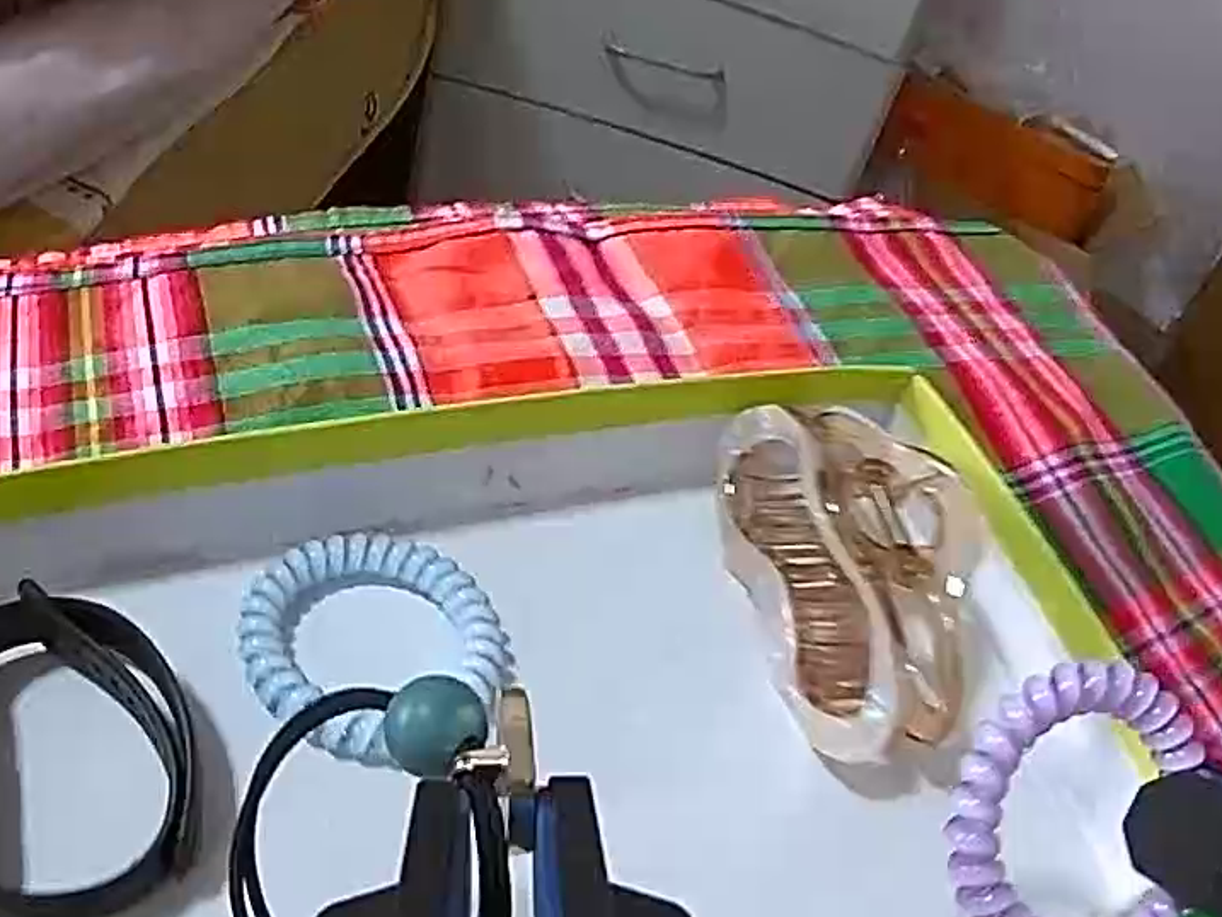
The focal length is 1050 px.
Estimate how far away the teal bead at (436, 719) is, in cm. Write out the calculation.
Actual size: about 1.4 cm
Edges: (392, 760), (471, 688)
Size in the image = sqrt((471 - 392)^2 + (760 - 688)^2) = 107 px
Depth = focal length * actual size / size in the image = 1050 * 1.4 / 107 = 13.7 cm
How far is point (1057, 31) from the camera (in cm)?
103.8
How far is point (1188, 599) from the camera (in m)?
0.281
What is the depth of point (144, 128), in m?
0.511
